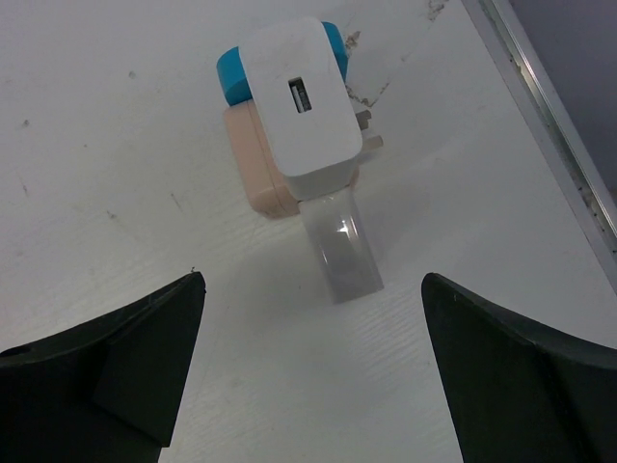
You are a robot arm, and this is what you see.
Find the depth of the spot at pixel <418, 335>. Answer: ~0.251 metres
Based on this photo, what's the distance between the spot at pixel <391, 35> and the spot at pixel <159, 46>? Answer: ~0.151 metres
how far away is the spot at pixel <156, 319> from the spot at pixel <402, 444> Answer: ~0.213 metres
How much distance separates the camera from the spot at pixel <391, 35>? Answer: ~0.245 metres
